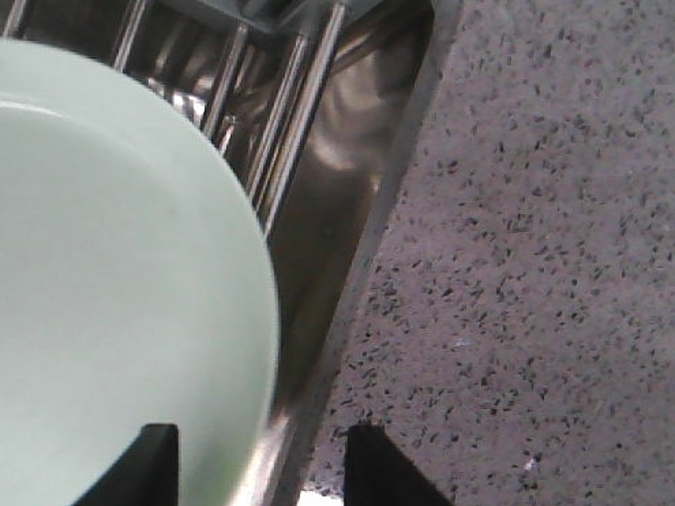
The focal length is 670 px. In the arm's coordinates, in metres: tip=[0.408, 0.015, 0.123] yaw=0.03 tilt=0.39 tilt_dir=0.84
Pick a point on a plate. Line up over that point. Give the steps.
Plate: at (53, 278)
Where the gripper would land: (201, 401)
Gap right in the picture: about -0.037 m
Gap up in the picture: about 0.031 m
Picture right, in the arm's axes = (cos(yaw), sin(yaw)) = (cos(0.03), sin(0.03)) = (1.000, 0.030)
Picture up, in the arm's axes = (-sin(yaw), cos(yaw)) = (-0.030, 1.000)
Move = gap right * picture right + gap up * picture up = -0.037 * (1.000, 0.030) + 0.031 * (-0.030, 1.000) = (-0.038, 0.030) m
Target = tip + move = (0.408, 0.015) + (-0.038, 0.030) = (0.370, 0.045) m
Distance to move = sqrt((-0.038)^2 + 0.030^2) = 0.048 m
Lined up before the move (within 0.02 m)? 0.048 >= 0.02, so no
